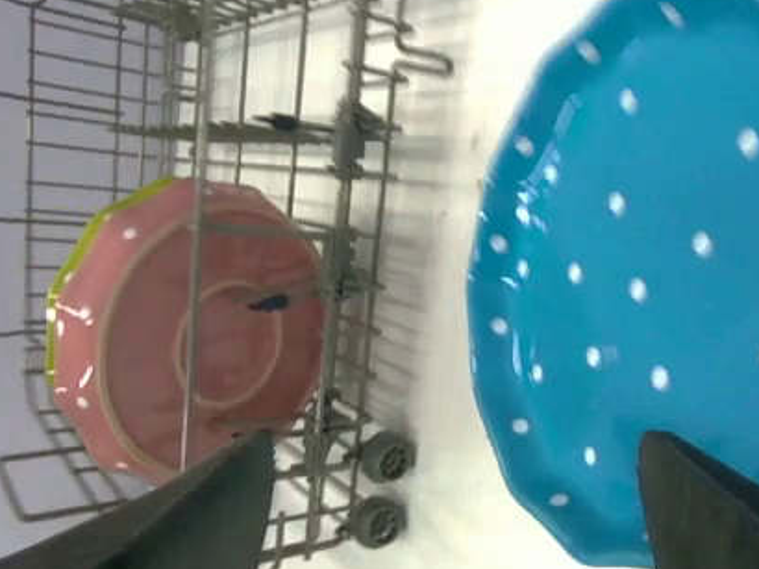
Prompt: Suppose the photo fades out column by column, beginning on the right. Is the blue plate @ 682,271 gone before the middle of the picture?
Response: Yes.

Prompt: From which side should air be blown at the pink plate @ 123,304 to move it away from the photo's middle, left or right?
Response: Right.

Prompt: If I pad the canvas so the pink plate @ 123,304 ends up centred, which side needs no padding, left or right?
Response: Right.

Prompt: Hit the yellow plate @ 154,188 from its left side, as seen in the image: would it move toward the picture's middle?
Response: Yes.

